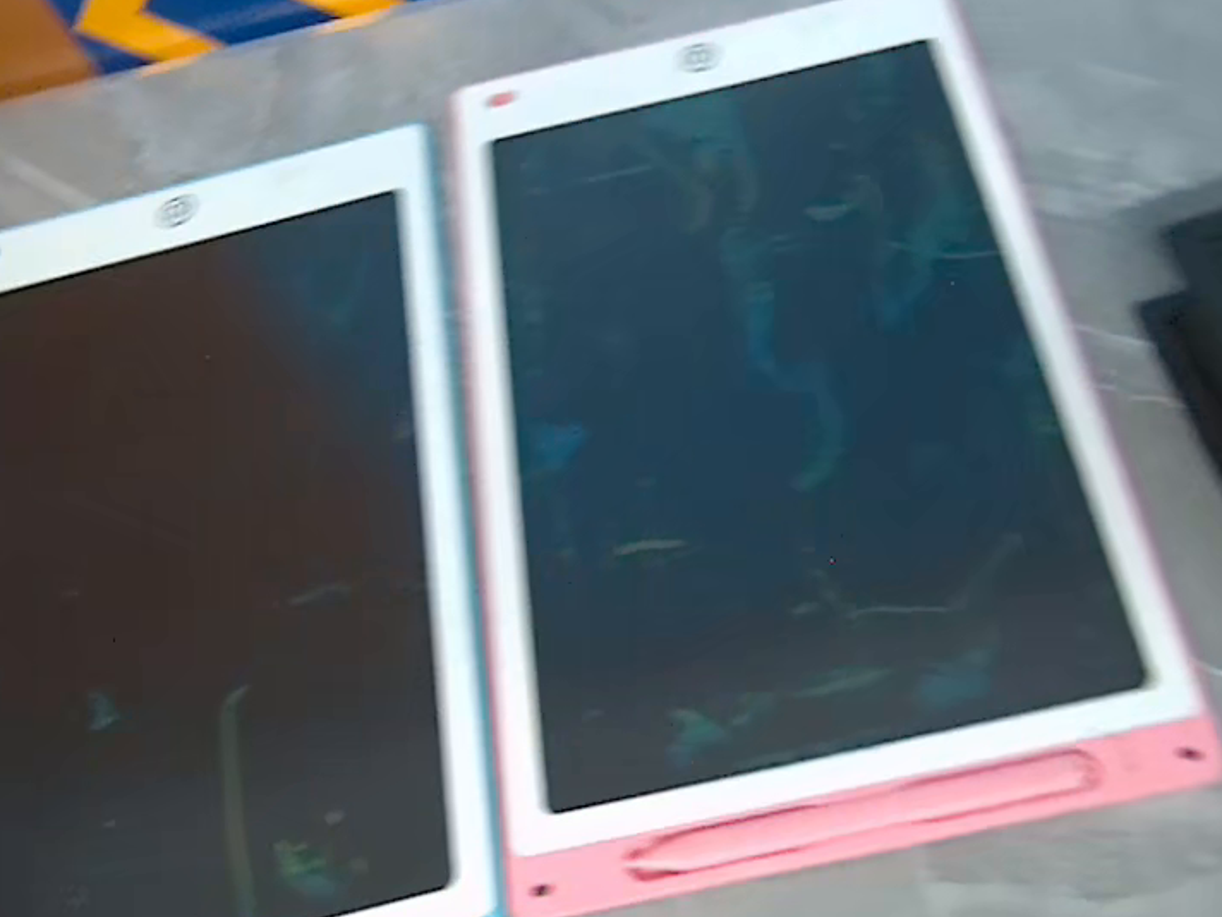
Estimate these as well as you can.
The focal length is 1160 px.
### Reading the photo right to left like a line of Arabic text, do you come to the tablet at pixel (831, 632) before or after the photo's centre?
before

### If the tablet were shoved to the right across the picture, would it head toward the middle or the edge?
the edge

